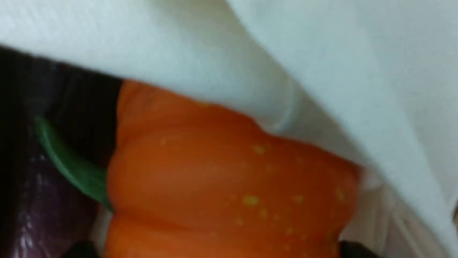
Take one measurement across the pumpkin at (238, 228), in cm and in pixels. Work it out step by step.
Actual span ≈ 4.6 cm
Edges: (114, 210), (339, 244)
Span in the image = sqrt((339 - 114)^2 + (244 - 210)^2) = 228 px
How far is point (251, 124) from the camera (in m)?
0.088
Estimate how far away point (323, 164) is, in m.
0.091
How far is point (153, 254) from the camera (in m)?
0.089
